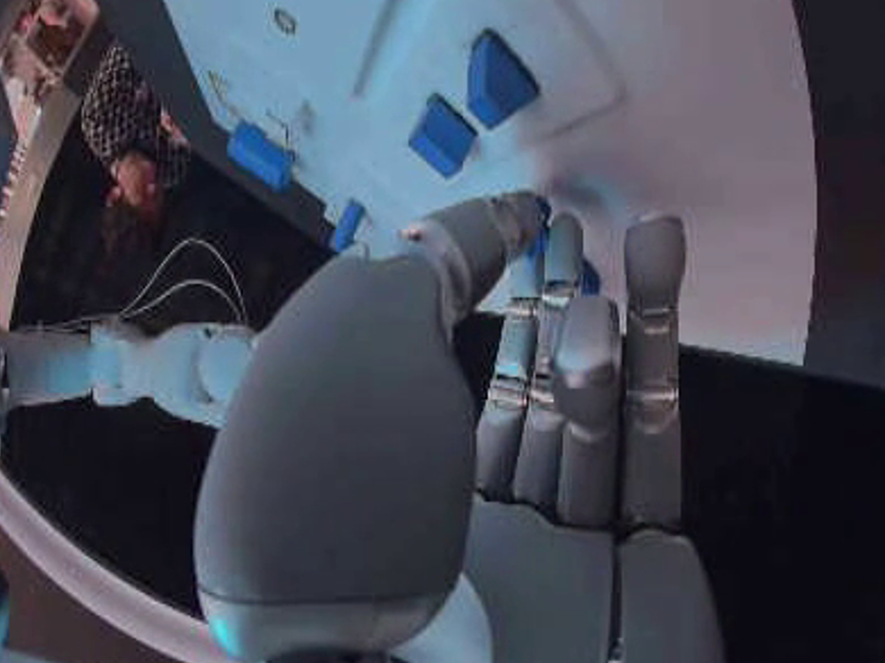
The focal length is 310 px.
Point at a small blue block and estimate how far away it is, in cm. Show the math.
Pixel: (500, 82)
Edge pixels: (470, 56), (516, 109)
Span in pixels = sqrt((516 - 470)**2 + (109 - 56)**2) = 70 px
Physical span ~ 1.9 cm
Depth = focal length * physical span / span in pixels = 310 * 1.9 / 70 = 8.4 cm
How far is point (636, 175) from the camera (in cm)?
9.9
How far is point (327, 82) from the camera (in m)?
0.134
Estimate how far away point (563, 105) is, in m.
0.089
